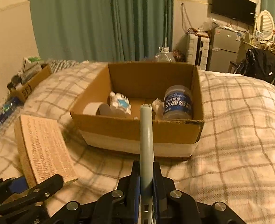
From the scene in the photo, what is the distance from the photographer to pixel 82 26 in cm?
129.9

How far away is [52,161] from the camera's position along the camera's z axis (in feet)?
0.53

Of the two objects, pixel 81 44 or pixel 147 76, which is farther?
pixel 81 44

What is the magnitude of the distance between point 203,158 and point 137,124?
5.33 inches

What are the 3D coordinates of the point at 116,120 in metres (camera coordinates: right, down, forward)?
(-0.030, 0.012, 0.208)

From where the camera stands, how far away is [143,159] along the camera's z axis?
3.98 inches

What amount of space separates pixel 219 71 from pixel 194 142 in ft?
6.43

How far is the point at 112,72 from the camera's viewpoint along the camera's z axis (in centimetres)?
36.6

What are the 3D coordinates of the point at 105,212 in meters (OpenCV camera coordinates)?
(-0.017, 0.050, 0.059)

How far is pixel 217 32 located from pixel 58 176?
2.06 m

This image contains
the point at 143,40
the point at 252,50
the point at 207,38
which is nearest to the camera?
the point at 252,50

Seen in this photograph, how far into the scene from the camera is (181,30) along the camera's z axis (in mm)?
1912

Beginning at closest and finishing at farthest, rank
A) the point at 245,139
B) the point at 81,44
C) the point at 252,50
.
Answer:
the point at 245,139
the point at 252,50
the point at 81,44

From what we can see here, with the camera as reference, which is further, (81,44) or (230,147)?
(81,44)

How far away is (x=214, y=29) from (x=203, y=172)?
1.93 m

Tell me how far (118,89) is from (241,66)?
131.2 cm

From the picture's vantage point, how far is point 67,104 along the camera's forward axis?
1.140 feet

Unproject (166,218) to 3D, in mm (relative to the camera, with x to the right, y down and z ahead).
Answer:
(14, 54, 58)

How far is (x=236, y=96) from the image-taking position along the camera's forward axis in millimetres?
305

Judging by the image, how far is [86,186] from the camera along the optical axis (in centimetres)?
21.6

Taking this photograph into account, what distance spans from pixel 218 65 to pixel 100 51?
1.60m

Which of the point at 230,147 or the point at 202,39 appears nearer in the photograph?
the point at 230,147

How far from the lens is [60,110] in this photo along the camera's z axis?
328mm
